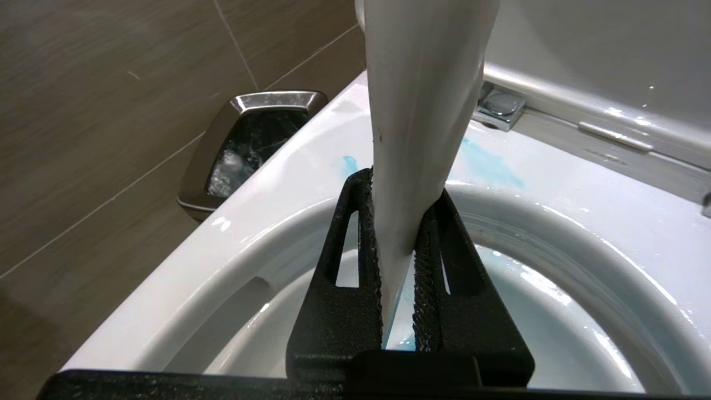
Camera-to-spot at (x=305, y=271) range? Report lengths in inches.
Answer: 11.3 inches
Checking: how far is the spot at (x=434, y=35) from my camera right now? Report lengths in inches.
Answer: 2.4 inches
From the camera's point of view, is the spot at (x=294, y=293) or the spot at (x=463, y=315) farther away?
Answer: The spot at (x=294, y=293)
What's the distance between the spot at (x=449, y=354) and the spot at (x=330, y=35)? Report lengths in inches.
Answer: 25.1 inches
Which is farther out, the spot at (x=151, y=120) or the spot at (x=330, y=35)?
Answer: The spot at (x=330, y=35)
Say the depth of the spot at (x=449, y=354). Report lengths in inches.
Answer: 2.5 inches
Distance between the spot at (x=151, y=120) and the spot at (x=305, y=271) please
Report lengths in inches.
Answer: 14.1 inches
